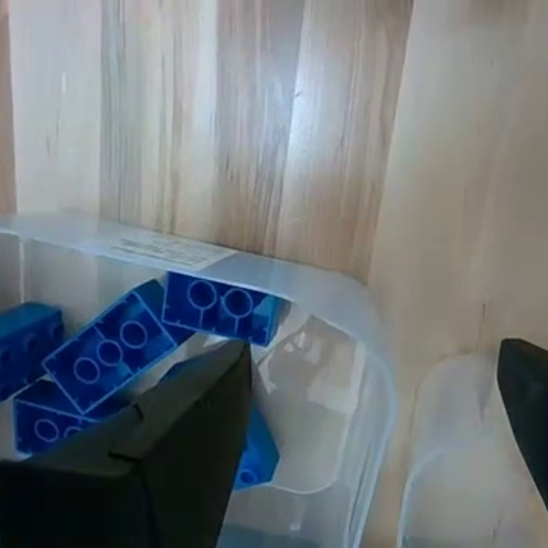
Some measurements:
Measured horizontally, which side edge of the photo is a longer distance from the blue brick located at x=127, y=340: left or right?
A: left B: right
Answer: B: right
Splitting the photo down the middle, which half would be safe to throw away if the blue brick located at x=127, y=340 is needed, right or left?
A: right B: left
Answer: A: right
